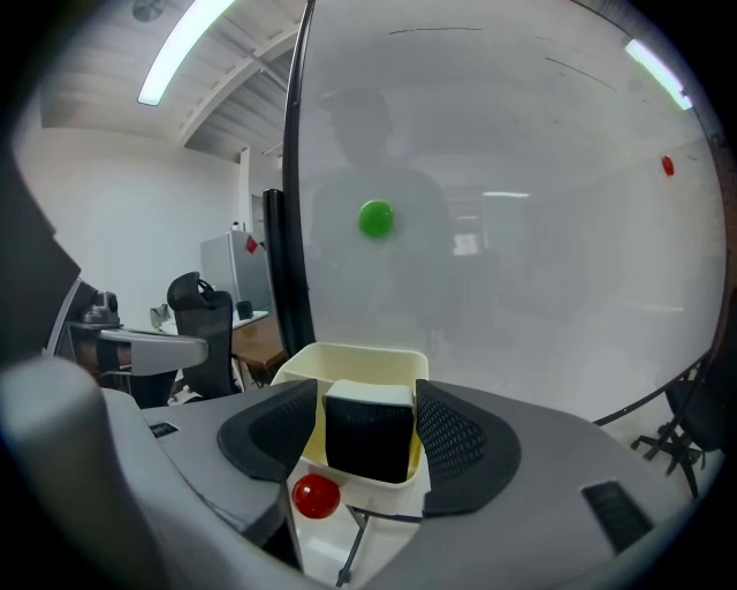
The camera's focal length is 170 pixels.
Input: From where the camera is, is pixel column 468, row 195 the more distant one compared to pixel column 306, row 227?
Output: no
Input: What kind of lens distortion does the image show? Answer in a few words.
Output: Fisheye, with dark rounded corners
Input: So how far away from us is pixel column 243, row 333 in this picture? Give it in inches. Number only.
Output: 37.8
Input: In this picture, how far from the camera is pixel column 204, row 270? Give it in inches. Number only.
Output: 69.8
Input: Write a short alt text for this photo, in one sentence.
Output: A gripper holds a dark block with a white top near a cream container by a whiteboard in an office.
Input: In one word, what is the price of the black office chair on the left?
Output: Unknown
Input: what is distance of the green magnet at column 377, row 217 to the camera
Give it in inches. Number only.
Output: 5.8
